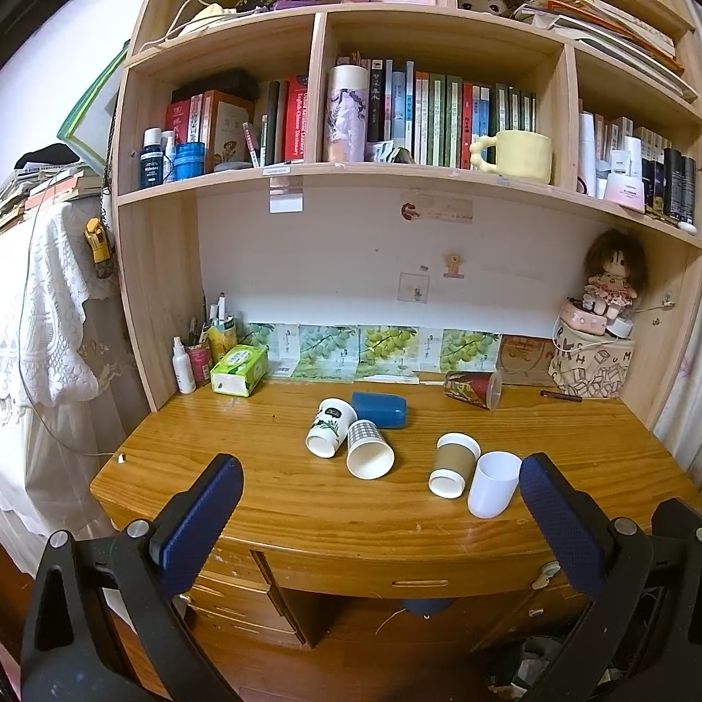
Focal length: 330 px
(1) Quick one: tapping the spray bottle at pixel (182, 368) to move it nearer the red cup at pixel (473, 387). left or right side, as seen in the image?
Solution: Left.
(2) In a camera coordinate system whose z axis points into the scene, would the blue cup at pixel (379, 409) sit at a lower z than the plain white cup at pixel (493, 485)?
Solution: No.
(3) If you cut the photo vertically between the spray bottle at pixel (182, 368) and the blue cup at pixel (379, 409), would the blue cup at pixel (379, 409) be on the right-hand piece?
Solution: Yes.
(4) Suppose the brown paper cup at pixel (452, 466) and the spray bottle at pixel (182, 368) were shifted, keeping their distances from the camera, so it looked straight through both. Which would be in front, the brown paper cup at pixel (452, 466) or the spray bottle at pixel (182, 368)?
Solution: The brown paper cup.
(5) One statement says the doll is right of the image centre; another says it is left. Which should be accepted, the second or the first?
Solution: The first.
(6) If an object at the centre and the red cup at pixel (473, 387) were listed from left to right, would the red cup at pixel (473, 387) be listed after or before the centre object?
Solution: After.
